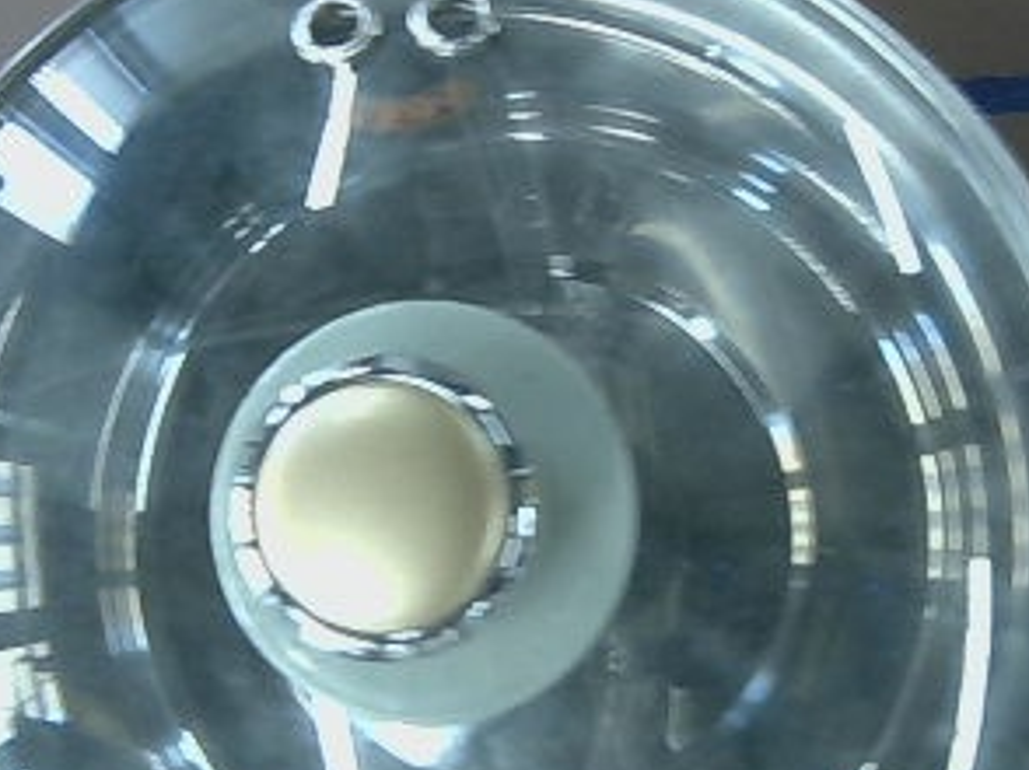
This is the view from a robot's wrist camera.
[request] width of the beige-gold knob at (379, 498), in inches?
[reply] 1.4 in wide.
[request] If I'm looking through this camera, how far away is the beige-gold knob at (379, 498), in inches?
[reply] 9.1 in from the camera.
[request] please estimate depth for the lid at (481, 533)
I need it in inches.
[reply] It's 9.1 in away.
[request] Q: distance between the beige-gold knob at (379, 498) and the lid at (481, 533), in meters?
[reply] Looks like 0.015 m.
